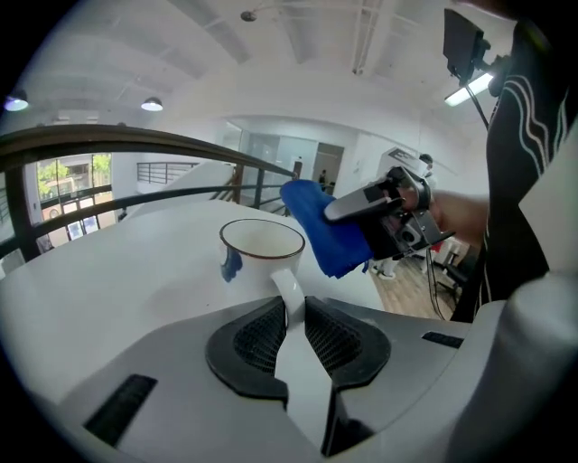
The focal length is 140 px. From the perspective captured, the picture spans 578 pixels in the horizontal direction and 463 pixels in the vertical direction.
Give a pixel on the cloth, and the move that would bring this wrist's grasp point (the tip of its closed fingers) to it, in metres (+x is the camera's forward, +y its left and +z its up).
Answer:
(324,229), offset (0.045, -0.028, 0.055)

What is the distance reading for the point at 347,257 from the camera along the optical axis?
0.458ft

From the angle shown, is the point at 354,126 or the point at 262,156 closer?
the point at 354,126

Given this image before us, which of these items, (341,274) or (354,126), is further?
(354,126)

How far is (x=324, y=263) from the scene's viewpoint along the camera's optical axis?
0.472 feet

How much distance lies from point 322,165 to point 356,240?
4.671 metres

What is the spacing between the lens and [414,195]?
144 millimetres

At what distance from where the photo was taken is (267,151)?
4.195m

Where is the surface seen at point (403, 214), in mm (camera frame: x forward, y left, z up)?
(162, -155, 23)

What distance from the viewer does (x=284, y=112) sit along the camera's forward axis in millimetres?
2388

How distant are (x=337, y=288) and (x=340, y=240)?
0.133m

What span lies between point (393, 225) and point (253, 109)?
12.226 feet

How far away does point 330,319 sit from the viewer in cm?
7.3

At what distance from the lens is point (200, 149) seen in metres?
0.509

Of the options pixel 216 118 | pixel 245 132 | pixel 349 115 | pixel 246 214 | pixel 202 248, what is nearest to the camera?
pixel 202 248

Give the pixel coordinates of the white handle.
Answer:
(289, 292)

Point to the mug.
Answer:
(263,247)

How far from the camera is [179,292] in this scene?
14.7cm

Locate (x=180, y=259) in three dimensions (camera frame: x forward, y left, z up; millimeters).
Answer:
(198, 198, -51)

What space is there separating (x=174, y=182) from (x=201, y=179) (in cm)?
53.1
